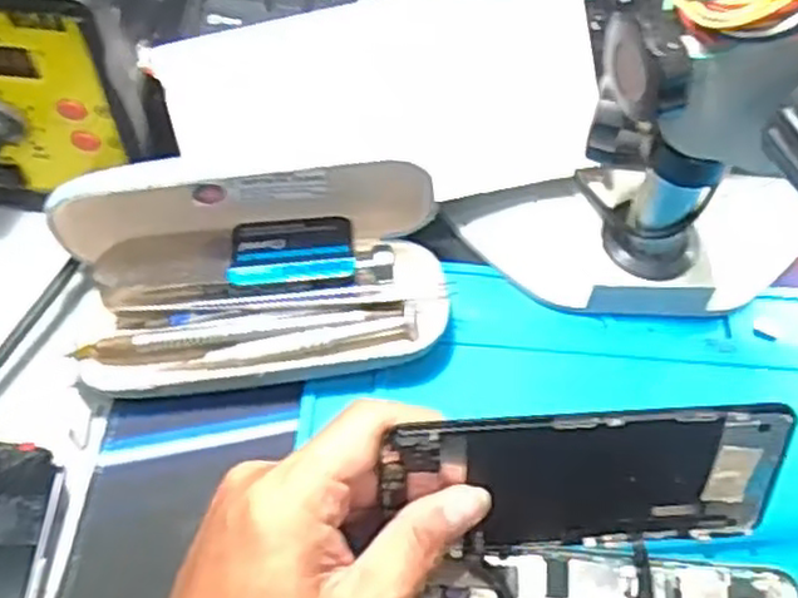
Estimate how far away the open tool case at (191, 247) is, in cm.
37.2
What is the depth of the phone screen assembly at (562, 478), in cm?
31.4
